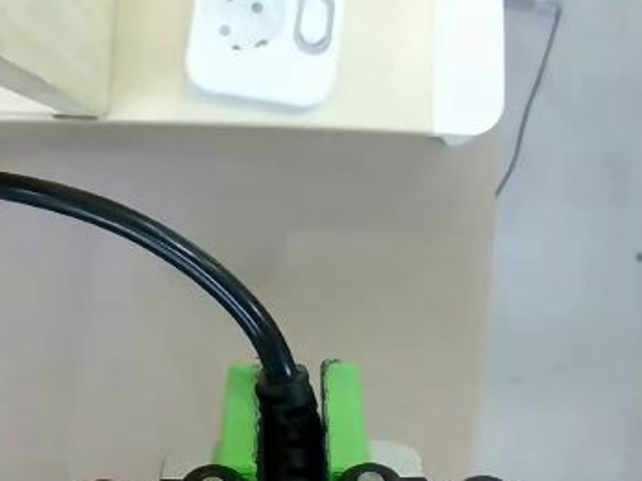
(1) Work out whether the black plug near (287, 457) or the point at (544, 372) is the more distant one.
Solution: The point at (544, 372).
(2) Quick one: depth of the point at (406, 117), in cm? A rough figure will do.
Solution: 34 centimetres.
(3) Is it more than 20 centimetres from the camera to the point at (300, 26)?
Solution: Yes.
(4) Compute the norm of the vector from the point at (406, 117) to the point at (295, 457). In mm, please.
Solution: 244 millimetres.
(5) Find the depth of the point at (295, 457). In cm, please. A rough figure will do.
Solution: 13 centimetres.
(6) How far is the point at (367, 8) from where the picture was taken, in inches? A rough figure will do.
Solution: 13 inches.
